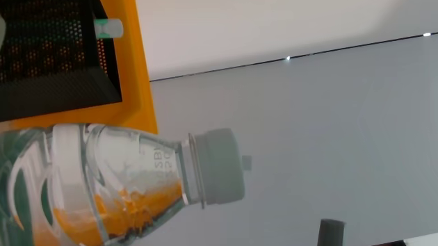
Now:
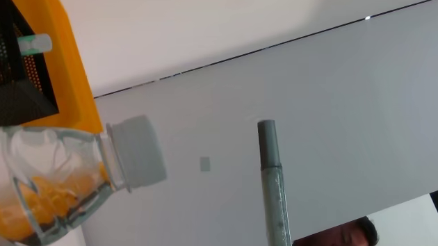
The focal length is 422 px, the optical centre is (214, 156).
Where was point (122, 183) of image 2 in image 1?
[196, 198]
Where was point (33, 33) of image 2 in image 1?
[106, 16]
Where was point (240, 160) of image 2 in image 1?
[284, 167]
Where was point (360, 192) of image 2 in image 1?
[406, 217]
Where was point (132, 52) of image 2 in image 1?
[192, 44]
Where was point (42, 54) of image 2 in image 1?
[112, 39]
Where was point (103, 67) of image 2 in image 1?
[161, 55]
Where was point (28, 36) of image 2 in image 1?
[101, 20]
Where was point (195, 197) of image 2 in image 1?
hidden
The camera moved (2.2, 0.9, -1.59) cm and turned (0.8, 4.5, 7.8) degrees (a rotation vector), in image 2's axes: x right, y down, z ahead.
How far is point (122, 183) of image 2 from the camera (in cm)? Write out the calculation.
Match in image 1: (196, 198)
Lens distortion: small
Without the rotation = (196, 198) rotated by (-0.8, -4.5, -7.8) degrees = (169, 209)
Disparity in x = 169 - 122 = 47 px
Pixels from centre = 169 - 214 = -45 px
Depth = (focal length * move right - pixels from centre * move ahead) / disparity = (422 * 2.2 - (-45) * (-1.59)) / 47 = (928.4 - 71.55) / 47 = 856.85 / 47 = 18.2 cm
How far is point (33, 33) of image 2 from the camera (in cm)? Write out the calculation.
Match in image 1: (106, 16)
Lens distortion: small
Without the rotation = (106, 16) rotated by (-0.8, -4.5, -7.8) degrees = (52, 38)
Disparity in x = 52 - 33 = 19 px
Pixels from centre = 52 - 214 = -162 px
Depth = (focal length * move right - pixels from centre * move ahead) / disparity = (422 * 2.2 - (-162) * (-1.59)) / 19 = (928.4 - 257.58) / 19 = 670.82 / 19 = 35.3 cm
